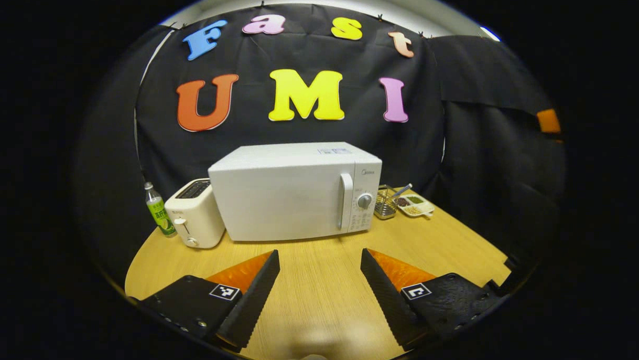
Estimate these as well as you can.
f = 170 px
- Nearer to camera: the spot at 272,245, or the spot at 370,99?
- the spot at 272,245
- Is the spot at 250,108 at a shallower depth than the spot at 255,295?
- no
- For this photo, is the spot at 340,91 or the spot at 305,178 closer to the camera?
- the spot at 305,178
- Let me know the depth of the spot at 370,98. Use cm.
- 70.8 centimetres
